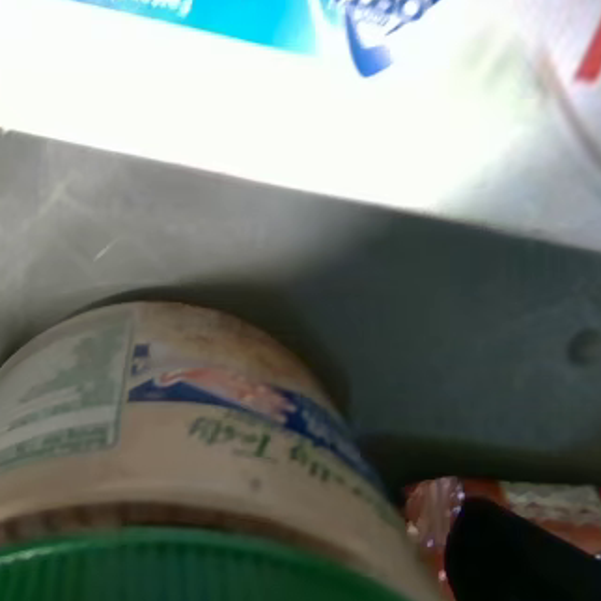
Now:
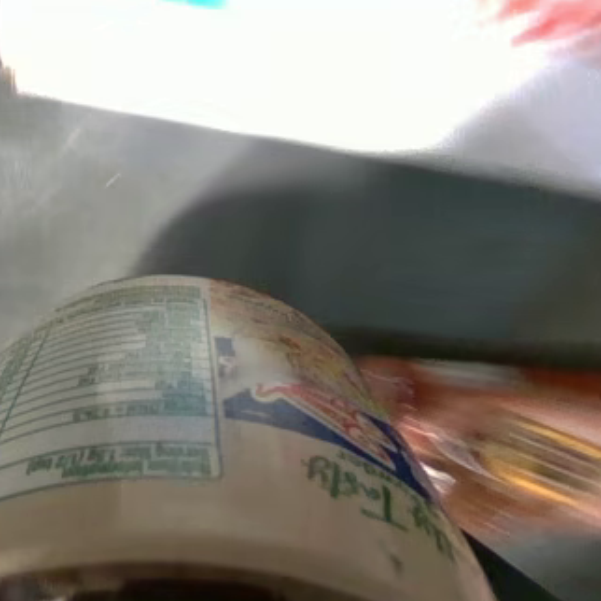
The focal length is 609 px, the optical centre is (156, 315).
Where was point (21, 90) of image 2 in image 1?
out of view
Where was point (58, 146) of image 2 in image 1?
[40, 201]
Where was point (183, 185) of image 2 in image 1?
[203, 255]
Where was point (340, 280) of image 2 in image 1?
[399, 379]
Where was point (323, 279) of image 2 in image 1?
[378, 376]
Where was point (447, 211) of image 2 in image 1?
[538, 295]
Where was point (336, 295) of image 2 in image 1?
[394, 397]
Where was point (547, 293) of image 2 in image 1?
out of view
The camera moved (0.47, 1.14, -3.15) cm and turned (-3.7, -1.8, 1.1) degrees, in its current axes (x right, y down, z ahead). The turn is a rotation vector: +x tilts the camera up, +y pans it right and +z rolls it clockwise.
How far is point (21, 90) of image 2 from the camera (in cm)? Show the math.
In image 1: out of view, so can't triangulate
Depth ≈ 12.3 cm
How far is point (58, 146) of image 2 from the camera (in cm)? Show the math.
In image 1: (40, 201)
Lens distortion: small
With the camera's turn undone = (40, 201) rotated by (3.7, 1.8, -1.1) degrees = (56, 163)
Disparity in y = 163 − 146 = 17 px
Pixels from centre = 163 − 315 = -152 px
Depth = (focal length × move down − pixels from centre × move ahead) / disparity = (609 × 1.14 − (-152) × (-3.15)) / 17 = (694.26 − 478.8) / 17 = 215.46 / 17 = 12.7 cm
